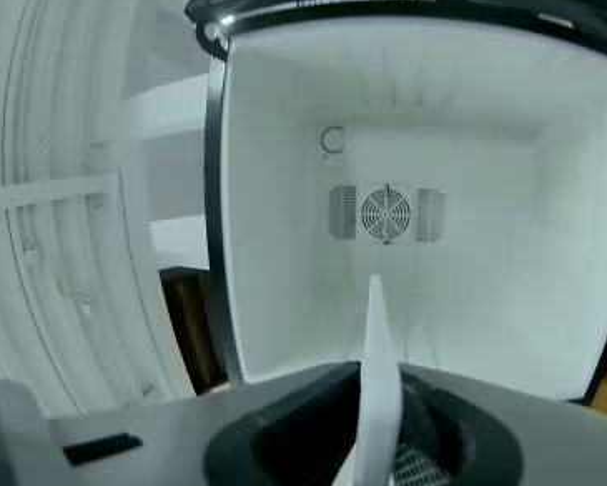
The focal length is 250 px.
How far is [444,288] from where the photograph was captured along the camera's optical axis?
381mm

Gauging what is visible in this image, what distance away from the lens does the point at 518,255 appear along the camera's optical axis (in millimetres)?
317

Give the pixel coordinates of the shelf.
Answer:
(370, 436)

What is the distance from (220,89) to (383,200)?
0.285 metres

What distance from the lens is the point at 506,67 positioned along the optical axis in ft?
0.579

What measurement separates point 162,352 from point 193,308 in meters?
0.498

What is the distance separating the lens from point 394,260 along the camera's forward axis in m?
0.409

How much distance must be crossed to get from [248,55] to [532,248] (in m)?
0.478

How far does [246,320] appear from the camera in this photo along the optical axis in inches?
11.73

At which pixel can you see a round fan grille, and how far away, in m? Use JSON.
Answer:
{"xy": [383, 213], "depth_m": 0.403}

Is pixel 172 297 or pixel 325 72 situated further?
pixel 172 297

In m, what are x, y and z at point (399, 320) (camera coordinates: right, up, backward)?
(0.160, -0.134, -0.395)

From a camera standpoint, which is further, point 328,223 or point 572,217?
point 328,223

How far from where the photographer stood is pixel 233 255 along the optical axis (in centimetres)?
27.4

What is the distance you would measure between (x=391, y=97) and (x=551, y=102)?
0.222m

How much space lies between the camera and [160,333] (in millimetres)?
1883

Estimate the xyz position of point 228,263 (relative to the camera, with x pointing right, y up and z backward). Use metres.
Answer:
(-0.080, -0.022, -0.272)

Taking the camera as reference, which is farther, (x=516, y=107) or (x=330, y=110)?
(x=330, y=110)

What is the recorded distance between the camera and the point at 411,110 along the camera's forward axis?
13.42 inches
